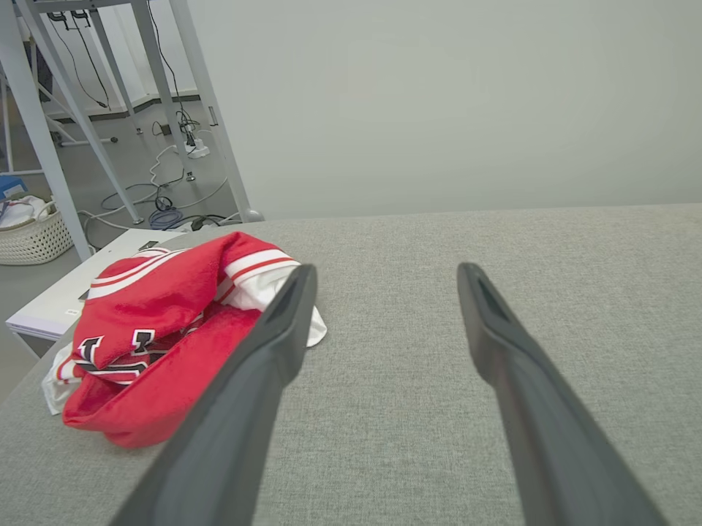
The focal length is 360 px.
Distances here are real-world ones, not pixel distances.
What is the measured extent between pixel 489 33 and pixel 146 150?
6.886 ft

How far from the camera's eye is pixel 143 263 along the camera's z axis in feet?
1.02

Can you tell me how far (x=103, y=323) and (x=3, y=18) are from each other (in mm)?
912

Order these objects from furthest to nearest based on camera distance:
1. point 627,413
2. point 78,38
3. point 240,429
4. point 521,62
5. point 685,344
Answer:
point 78,38
point 521,62
point 685,344
point 627,413
point 240,429

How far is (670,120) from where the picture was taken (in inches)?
21.39

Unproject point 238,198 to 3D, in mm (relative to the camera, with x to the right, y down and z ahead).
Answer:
(-232, -135, 750)

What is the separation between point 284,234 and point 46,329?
0.54m

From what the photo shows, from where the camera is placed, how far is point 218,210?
1351mm

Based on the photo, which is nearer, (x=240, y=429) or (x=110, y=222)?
(x=240, y=429)

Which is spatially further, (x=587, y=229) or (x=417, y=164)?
(x=417, y=164)

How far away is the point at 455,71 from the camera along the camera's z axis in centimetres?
54.6

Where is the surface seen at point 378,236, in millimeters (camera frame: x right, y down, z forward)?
(33, -32, 418)

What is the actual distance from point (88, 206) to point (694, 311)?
1848 mm

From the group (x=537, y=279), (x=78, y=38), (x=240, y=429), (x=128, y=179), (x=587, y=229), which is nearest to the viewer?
(x=240, y=429)

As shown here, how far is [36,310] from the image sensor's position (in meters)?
0.71

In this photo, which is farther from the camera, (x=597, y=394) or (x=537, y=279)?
(x=537, y=279)

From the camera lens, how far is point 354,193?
2.329 feet

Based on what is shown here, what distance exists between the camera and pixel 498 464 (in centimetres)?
21.0

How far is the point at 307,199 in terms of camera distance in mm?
734

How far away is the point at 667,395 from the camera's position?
22.1 cm

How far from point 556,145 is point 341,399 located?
1.918 feet

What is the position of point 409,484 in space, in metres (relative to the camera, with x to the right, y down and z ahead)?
(0.035, 0.130, 0.209)

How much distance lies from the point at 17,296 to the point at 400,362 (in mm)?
1279
